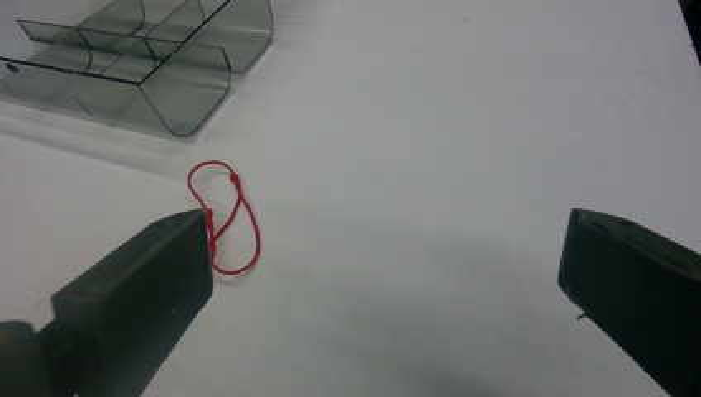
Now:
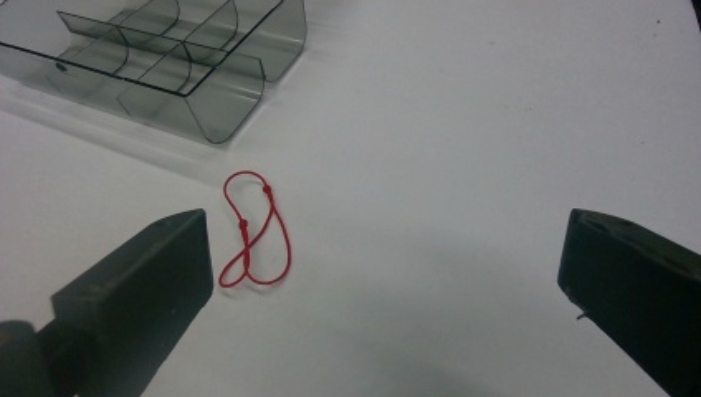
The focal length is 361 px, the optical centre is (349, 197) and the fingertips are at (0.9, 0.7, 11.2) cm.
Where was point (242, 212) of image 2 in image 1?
[208, 202]
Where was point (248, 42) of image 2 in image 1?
[210, 33]
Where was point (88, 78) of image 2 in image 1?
[41, 77]
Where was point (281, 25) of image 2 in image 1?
[244, 15]
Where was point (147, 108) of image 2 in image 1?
[111, 108]
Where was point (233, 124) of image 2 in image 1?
[200, 117]
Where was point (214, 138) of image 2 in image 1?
[178, 131]
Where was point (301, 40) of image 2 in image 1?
[268, 31]
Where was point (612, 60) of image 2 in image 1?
[591, 34]
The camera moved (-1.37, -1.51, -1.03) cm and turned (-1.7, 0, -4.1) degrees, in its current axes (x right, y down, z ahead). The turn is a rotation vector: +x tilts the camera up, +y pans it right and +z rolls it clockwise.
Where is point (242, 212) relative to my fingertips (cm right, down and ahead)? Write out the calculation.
In image 1: (208, 202)
Lens distortion: small
With the camera's turn undone = (208, 202) rotated by (1.7, 0, 4.1) degrees = (208, 181)
Disparity in x = 208 - 242 = -34 px
Pixels from centre = 208 - 349 = -141 px
Depth = (focal length × move right - pixels from centre × move ahead) / disparity = (361 × (-1.37) - (-141) × (-1.03)) / (-34) = (-494.57 - 145.23) / (-34) = -639.8 / (-34) = 18.8 cm
Right of the camera = (x - centre x) × depth / focal length = (242 - 349) × 18.8 / 361 = -5.6 cm
Down from the camera = (y - centre y) × depth / focal length = (212 - 197) × 18.8 / 361 = 0.8 cm
Offset = (right, down, depth) - fingertips = (-5.6, 0.8, 18.8) - (0.9, 0.7, 11.2) = (-6.5, 0.1, 7.6) cm
If I closed now, would that point be between the fingertips? no
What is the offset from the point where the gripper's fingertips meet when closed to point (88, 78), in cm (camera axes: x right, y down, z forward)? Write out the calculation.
In image 1: (41, 77)
Lens distortion: small
With the camera's turn undone = (41, 77) rotated by (1.7, 0, 4.1) degrees = (47, 43)
Disparity in x = 47 - 88 = -41 px
Pixels from centre = 47 - 349 = -302 px
Depth = (focal length × move right - pixels from centre × move ahead) / disparity = (361 × (-1.37) - (-302) × (-1.03)) / (-41) = (-494.57 - 311.06) / (-41) = -805.63 / (-41) = 19.6 cm
Right of the camera ≈ -14.3 cm
Down from the camera ≈ -6.6 cm
Offset = (right, down, depth) - fingertips = (-14.3, -6.6, 19.6) - (0.9, 0.7, 11.2) = (-15.2, -7.3, 8.4) cm
If I closed now, would that point be between the fingertips? no
